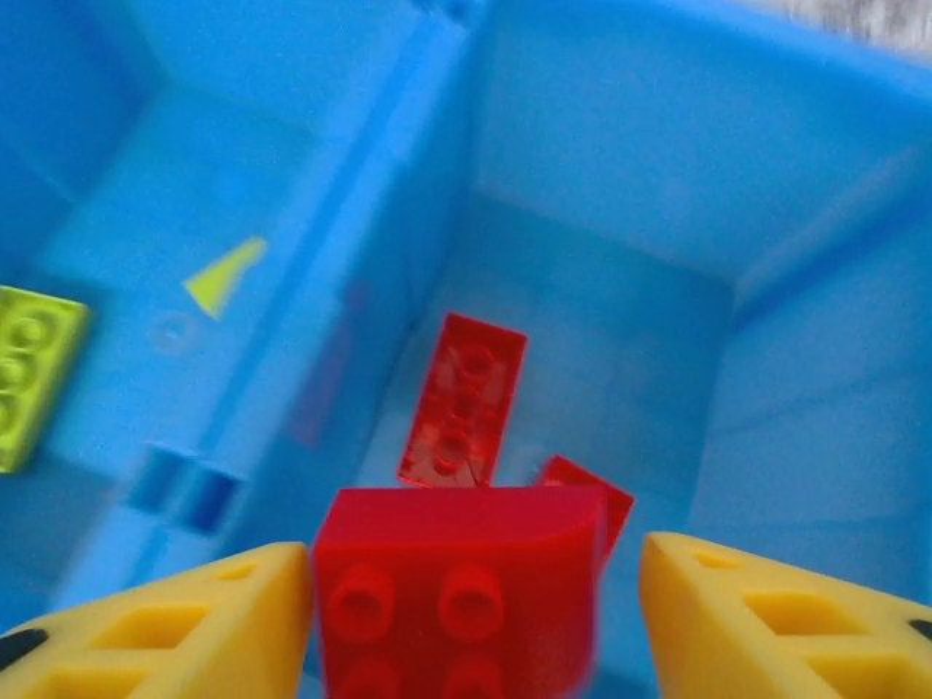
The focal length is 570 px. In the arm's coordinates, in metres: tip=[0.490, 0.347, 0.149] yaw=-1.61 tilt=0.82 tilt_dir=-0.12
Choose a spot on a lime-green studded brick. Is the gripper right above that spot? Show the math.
Lime-green studded brick: at (40, 326)
Going straight down, the gripper lands at: (474, 565)
Offset right in the image ≈ -0.149 m
Offset up in the image ≈ 0.085 m
Image right, in the arm's axes = (cos(yaw), sin(yaw)) = (cos(-1.61), sin(-1.61)) = (-0.039, -0.999)
Image up, in the arm's axes = (-sin(yaw), cos(yaw)) = (0.999, -0.039)
Move = offset right * image right + offset up * image up = -0.149 * (-0.039, -0.999) + 0.085 * (0.999, -0.039) = (0.091, 0.146) m
Target = tip + move = (0.490, 0.347) + (0.091, 0.146) = (0.581, 0.493) m
Distance to move = sqrt(0.091^2 + 0.146^2) = 0.172 m
Lined up (within 0.02 m)? 0.172 >= 0.02, so no
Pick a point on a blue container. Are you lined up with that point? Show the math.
Blue container: at (677, 190)
Going straight down, the gripper lands at: (474, 565)
Offset right in the image ≈ 0.087 m
Offset up in the image ≈ 0.132 m
Image right, in the arm's axes = (cos(yaw), sin(yaw)) = (cos(-1.61), sin(-1.61)) = (-0.039, -0.999)
Image up, in the arm's axes = (-sin(yaw), cos(yaw)) = (0.999, -0.039)
Move = offset right * image right + offset up * image up = 0.087 * (-0.039, -0.999) + 0.132 * (0.999, -0.039) = (0.128, -0.092) m
Target = tip + move = (0.490, 0.347) + (0.128, -0.092) = (0.618, 0.255) m
Distance to move = sqrt(0.128^2 + (-0.092)^2) = 0.158 m
Lined up (within 0.02 m)? 0.158 >= 0.02, so no
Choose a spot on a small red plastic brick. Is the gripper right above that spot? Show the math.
Small red plastic brick: at (460, 418)
Going straight down, the gripper lands at: (474, 565)
Offset right in the image ≈ 0.004 m
Offset up in the image ≈ 0.049 m
Image right, in the arm's axes = (cos(yaw), sin(yaw)) = (cos(-1.61), sin(-1.61)) = (-0.039, -0.999)
Image up, in the arm's axes = (-sin(yaw), cos(yaw)) = (0.999, -0.039)
Move = offset right * image right + offset up * image up = 0.004 * (-0.039, -0.999) + 0.049 * (0.999, -0.039) = (0.049, -0.006) m
Target = tip + move = (0.490, 0.347) + (0.049, -0.006) = (0.539, 0.341) m
Distance to move = sqrt(0.049^2 + (-0.006)^2) = 0.049 m
Lined up (within 0.02 m)? 0.049 >= 0.02, so no
